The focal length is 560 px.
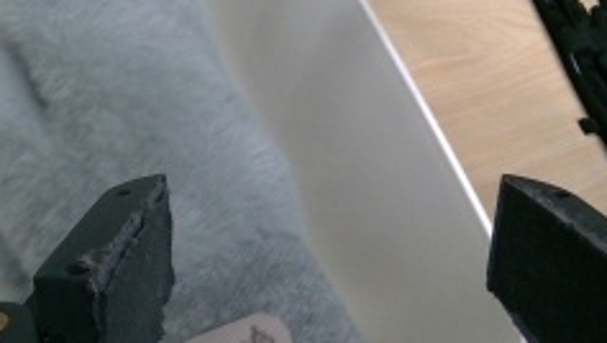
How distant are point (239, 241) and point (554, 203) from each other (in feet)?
0.367

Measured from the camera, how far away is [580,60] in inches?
18.49

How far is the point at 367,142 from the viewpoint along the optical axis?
0.697ft

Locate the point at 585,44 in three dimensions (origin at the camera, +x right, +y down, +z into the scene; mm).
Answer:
(240, -108, 483)

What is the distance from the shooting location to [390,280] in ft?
0.687

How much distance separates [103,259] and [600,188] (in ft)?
1.370

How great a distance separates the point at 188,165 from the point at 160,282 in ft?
0.312

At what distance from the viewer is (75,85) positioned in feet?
0.596

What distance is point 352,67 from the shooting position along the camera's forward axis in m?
0.214

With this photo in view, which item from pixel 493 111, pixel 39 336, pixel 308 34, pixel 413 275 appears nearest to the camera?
pixel 39 336

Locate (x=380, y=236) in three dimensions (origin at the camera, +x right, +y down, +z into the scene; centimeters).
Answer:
(2.9, 2.5, 21.1)

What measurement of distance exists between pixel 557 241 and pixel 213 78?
0.145 m

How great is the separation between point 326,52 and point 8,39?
0.116 meters

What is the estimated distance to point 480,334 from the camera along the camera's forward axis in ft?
0.587

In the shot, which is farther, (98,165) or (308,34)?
(308,34)

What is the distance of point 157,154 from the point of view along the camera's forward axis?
18.2 cm

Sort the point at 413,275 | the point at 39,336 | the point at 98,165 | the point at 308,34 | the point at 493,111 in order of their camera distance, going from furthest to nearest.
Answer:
1. the point at 493,111
2. the point at 308,34
3. the point at 413,275
4. the point at 98,165
5. the point at 39,336

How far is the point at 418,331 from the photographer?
20.1 centimetres

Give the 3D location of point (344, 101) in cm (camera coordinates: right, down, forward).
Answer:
(1.6, -2.8, 21.9)

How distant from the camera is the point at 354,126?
8.50 inches

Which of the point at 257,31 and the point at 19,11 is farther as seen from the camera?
the point at 257,31

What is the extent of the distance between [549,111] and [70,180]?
368 mm

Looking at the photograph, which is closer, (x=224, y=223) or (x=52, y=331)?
(x=52, y=331)
